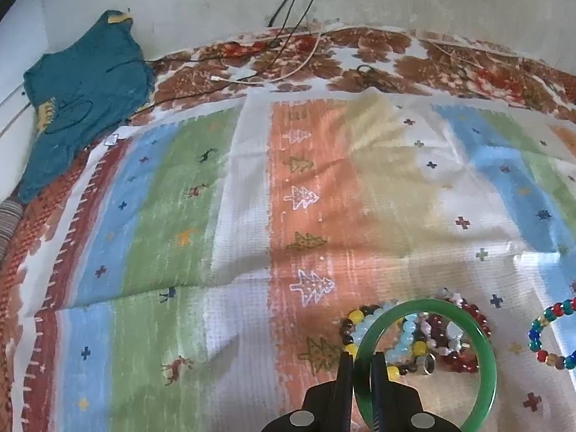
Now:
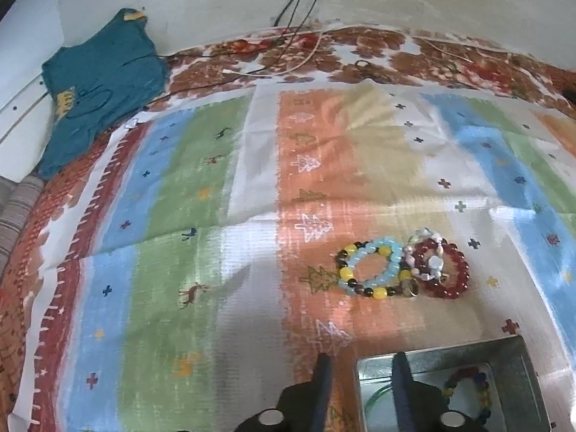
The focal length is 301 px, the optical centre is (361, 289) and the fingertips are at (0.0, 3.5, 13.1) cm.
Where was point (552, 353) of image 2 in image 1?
[573, 428]
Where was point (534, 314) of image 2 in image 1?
[557, 384]
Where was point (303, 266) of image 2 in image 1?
[301, 339]
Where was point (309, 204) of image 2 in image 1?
[306, 257]
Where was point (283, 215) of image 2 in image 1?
[275, 273]
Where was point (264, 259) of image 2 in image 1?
[256, 330]
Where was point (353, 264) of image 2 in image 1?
[360, 337]
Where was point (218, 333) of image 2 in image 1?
[208, 425]
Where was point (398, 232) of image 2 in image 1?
[411, 290]
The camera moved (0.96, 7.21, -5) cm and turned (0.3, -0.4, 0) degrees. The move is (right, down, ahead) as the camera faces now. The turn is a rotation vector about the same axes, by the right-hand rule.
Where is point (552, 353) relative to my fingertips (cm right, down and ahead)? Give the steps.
Same point in image 1: (573, 428)
Lens distortion: too large to triangulate
Estimated depth ≈ 27.3 cm
Right of the camera ≈ 20.7 cm
Down from the camera ≈ 7.0 cm
Offset = (right, down, depth) - fingertips = (20.7, 7.0, 27.3) - (0.0, 3.5, 13.1) = (20.7, 3.5, 14.2) cm
Would the fingertips close on that exact spot? no
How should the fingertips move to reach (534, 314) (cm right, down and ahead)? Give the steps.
Same point in image 1: (557, 384)
Lens distortion: too large to triangulate
Estimated depth ≈ 30.3 cm
Right of the camera ≈ 19.8 cm
Down from the camera ≈ 2.9 cm
Offset = (right, down, depth) - fingertips = (19.8, 2.9, 30.3) - (0.0, 3.5, 13.1) = (19.8, -0.6, 17.2) cm
Would the fingertips close on that exact spot? no
